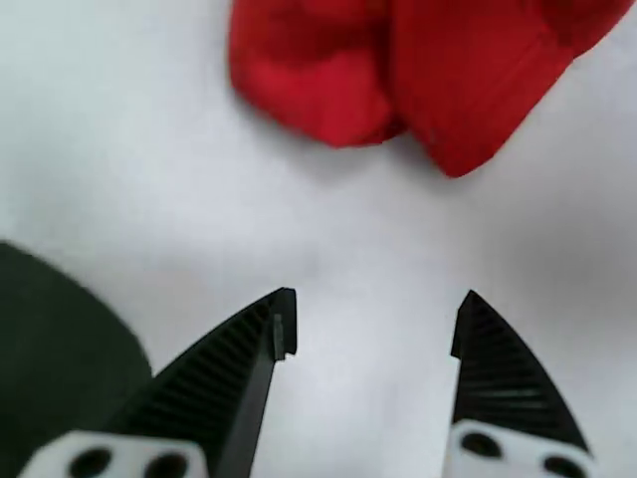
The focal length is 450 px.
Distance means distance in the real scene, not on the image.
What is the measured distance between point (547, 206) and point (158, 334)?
6.36 inches

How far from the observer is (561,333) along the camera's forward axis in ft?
0.575

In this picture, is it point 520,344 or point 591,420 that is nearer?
point 520,344

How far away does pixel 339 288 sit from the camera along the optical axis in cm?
17.9

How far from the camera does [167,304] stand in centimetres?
18.9

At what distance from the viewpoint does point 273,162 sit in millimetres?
170

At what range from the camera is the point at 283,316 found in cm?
12.4

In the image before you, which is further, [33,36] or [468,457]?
[33,36]

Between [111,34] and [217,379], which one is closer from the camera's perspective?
[217,379]

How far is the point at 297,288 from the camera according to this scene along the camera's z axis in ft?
0.594

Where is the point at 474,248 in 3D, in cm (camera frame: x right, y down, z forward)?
(6.2, 0.6, 17.1)

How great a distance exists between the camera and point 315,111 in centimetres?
15.6

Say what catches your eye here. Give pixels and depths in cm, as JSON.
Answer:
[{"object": "black shirt", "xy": [51, 329], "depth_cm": 17.2}, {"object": "red shirt", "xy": [398, 69], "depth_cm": 15.0}]

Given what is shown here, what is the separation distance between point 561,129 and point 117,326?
185 millimetres

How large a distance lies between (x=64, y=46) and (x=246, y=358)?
140 mm

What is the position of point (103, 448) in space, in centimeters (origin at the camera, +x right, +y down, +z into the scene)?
(-3.3, 3.4, 7.2)

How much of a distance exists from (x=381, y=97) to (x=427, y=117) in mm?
17

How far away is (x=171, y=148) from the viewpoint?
17.3 centimetres
